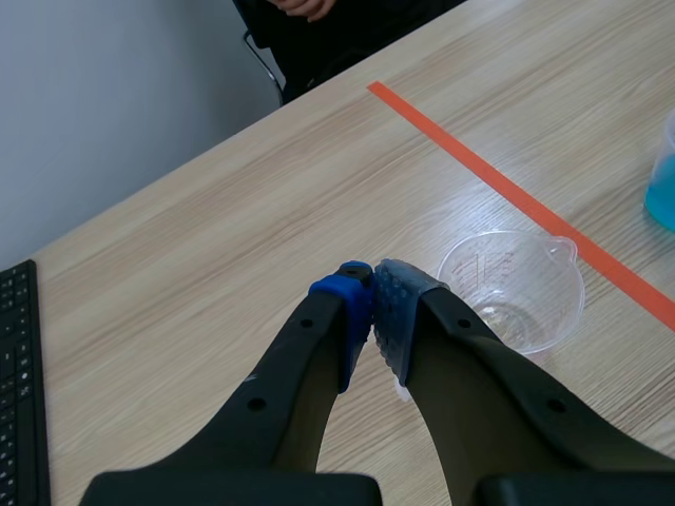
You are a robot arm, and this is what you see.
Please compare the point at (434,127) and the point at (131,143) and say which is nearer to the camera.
the point at (434,127)
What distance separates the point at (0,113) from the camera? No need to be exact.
around 60 cm
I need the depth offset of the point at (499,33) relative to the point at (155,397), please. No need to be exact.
around 18 cm
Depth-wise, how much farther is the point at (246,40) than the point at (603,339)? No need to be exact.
around 65 cm
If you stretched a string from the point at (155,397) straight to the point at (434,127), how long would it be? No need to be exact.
around 43 cm
